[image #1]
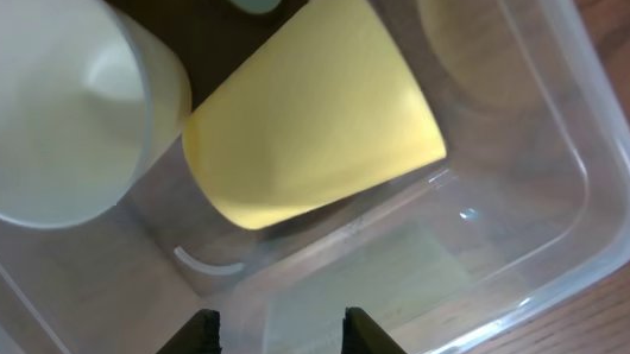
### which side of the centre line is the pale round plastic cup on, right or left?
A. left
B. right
A.

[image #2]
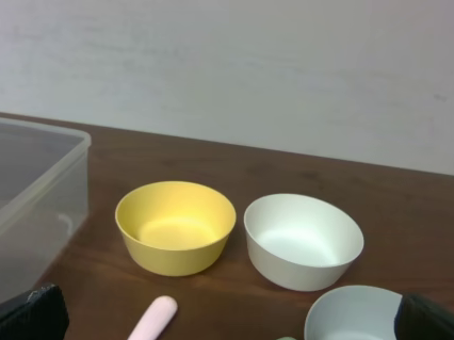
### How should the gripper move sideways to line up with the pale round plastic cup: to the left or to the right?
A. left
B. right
B.

